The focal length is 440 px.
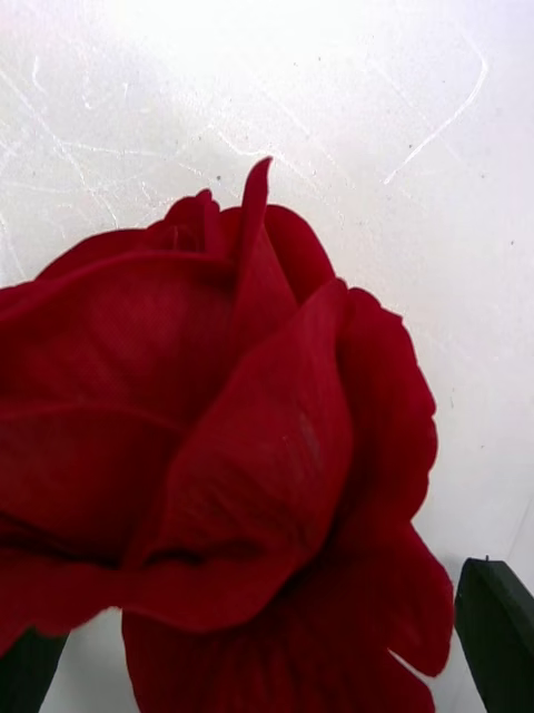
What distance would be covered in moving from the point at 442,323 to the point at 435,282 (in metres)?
0.01

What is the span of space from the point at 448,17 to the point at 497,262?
63 millimetres

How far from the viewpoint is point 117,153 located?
4.07 inches

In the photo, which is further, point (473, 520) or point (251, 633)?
point (473, 520)

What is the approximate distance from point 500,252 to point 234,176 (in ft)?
0.24

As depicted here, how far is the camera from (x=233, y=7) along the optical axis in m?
0.10

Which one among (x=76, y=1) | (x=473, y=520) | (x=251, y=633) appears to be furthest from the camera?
(x=473, y=520)

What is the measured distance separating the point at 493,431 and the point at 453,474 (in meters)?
0.02

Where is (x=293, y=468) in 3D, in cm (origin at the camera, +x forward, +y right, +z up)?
(5.3, 0.3, -1.3)

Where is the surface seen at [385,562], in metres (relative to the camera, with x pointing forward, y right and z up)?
(0.063, 0.017, -0.030)

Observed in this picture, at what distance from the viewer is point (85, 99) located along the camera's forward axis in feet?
0.33

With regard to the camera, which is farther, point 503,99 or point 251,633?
point 503,99

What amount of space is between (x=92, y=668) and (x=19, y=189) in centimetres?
12.3

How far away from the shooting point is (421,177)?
0.11 m

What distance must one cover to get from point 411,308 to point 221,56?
78mm

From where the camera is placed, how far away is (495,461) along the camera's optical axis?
0.12 meters

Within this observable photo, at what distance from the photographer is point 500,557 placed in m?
0.12

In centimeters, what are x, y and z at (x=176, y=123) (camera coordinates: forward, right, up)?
(10.4, -2.1, 5.6)

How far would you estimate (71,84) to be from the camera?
0.332 ft

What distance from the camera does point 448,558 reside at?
0.398ft

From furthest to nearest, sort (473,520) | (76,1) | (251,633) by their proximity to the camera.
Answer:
1. (473,520)
2. (76,1)
3. (251,633)

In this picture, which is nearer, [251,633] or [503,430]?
[251,633]

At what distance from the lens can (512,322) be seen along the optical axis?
4.62 inches
